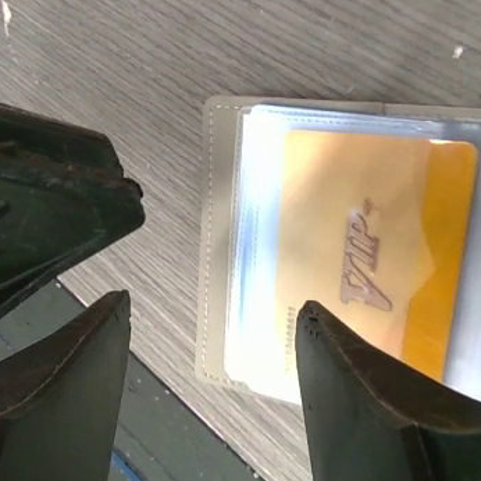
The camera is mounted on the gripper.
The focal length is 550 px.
How much more must the gripper move forward for its fingers to be level with the gold card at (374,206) (meters)? Digits only.
0.03
Sideways distance, fingertips to the gold card (meters)? Digits only. Positive means right.
0.05
